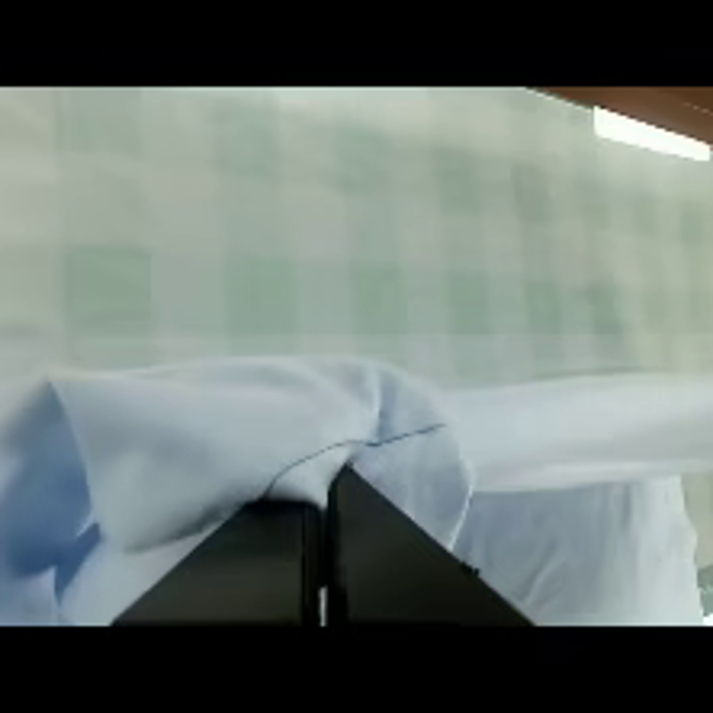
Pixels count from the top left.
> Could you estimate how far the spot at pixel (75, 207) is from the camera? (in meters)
Roughly 0.322 meters.
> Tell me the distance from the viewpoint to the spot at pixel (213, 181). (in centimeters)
Roughly 36.9 centimeters.
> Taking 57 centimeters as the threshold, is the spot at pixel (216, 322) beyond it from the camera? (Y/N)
N.
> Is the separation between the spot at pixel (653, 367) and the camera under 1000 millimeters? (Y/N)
Y.
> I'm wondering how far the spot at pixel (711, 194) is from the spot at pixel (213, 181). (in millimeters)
Roughly 504 millimeters.
